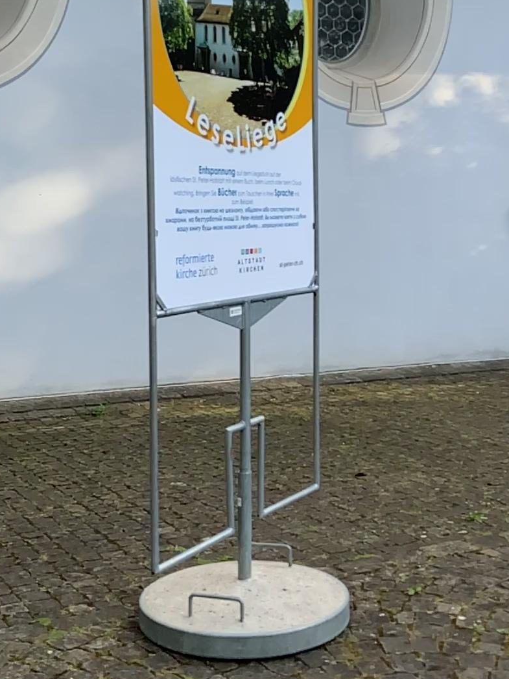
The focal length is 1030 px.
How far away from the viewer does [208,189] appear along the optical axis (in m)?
2.97

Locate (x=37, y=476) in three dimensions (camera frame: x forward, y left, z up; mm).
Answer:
(5090, 1042, -657)

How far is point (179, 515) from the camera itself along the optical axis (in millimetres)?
4568

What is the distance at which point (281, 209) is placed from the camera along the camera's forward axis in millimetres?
3323

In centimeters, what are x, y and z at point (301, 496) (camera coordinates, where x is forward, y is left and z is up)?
(454, -20, -67)

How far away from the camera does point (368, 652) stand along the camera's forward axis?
117 inches

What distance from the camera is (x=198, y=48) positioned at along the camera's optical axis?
290 cm

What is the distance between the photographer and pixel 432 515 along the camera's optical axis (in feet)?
14.0

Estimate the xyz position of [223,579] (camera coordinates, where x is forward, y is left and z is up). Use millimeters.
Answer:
(3261, 96, -732)

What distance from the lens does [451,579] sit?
352 centimetres

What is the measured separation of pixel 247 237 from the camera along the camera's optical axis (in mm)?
3170

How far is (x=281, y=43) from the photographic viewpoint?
3240 mm
